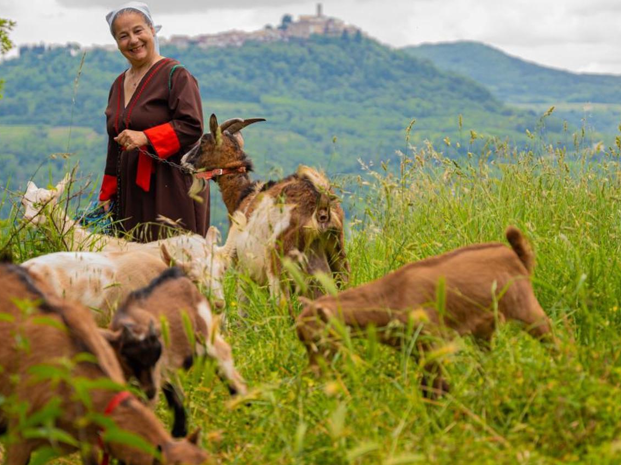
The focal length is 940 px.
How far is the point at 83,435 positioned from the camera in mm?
2886

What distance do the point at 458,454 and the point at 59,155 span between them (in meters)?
3.40

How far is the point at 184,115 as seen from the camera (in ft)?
20.9

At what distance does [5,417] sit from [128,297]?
0.76 metres

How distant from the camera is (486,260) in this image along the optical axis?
4021mm

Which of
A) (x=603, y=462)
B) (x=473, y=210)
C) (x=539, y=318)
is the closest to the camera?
(x=603, y=462)

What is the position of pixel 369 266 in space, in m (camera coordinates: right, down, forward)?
(0.38, 0.22, 6.15)

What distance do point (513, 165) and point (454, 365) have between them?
3.85 meters

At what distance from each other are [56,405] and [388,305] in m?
1.58

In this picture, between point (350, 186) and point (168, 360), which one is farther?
point (350, 186)

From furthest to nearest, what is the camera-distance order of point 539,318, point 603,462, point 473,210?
point 473,210
point 539,318
point 603,462

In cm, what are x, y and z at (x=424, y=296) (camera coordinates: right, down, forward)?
(46, 26, 383)

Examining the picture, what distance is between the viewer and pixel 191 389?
4.47 meters

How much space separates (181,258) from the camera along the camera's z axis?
17.0ft

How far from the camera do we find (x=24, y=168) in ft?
176

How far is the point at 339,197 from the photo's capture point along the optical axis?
5499 millimetres

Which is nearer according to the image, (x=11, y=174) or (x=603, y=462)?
(x=603, y=462)

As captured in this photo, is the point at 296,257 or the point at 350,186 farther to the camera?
the point at 350,186

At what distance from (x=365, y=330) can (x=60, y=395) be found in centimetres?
135

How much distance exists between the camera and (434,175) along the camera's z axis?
786 centimetres

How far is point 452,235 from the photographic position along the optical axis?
21.8 feet

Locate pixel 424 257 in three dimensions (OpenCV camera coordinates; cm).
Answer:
(76, 17, 640)

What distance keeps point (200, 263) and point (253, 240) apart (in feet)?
1.72
